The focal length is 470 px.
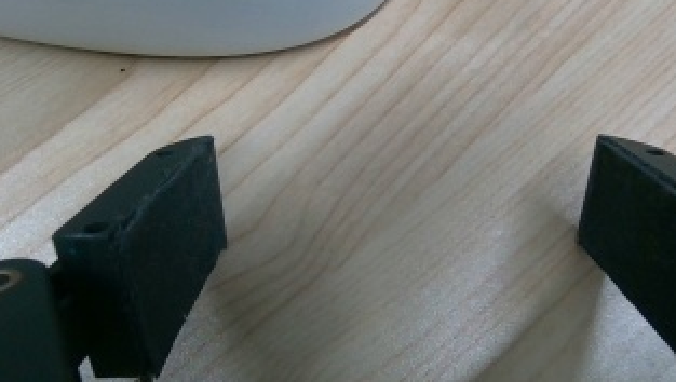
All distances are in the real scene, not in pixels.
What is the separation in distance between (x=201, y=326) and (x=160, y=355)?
0.025 meters

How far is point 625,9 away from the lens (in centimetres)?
12.3

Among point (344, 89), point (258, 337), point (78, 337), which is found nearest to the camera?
point (78, 337)

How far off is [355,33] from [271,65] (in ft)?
0.079

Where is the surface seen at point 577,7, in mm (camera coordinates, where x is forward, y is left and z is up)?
(124, -67, 51)

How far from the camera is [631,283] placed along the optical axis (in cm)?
7.6

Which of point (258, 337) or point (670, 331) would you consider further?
point (258, 337)

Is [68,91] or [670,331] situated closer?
[670,331]

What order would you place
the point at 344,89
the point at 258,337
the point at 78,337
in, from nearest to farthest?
the point at 78,337 < the point at 258,337 < the point at 344,89

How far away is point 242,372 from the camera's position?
0.093 meters

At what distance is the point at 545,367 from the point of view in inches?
3.52

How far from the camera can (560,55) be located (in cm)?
11.8

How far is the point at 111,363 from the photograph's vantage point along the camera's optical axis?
69mm

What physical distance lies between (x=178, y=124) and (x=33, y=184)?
0.034 meters

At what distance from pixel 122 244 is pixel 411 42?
88 mm

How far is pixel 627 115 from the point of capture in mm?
110

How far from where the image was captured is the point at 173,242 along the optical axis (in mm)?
77

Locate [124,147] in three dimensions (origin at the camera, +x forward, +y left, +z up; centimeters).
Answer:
(11.4, 5.0, 1.0)

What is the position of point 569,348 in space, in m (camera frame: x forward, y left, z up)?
(0.091, -0.046, -0.031)

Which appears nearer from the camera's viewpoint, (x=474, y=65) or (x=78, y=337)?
(x=78, y=337)

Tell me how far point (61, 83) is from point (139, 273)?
79 mm

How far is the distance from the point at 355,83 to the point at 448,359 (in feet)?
0.223

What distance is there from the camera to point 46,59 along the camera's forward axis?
0.125 m
